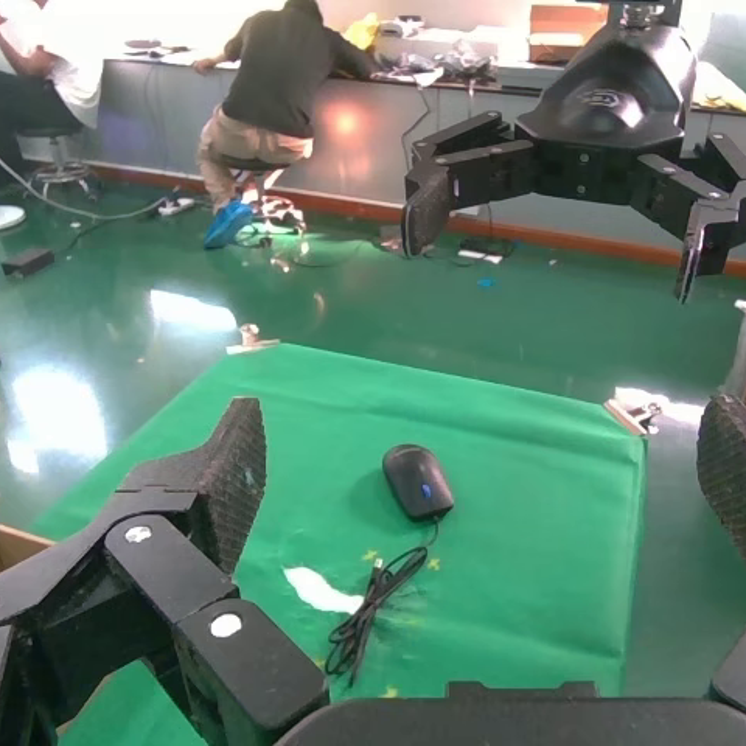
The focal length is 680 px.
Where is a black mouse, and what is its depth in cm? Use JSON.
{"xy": [417, 479], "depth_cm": 71.7}
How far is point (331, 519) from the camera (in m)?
0.71
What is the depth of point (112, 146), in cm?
405.4
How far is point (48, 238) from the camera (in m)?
3.40
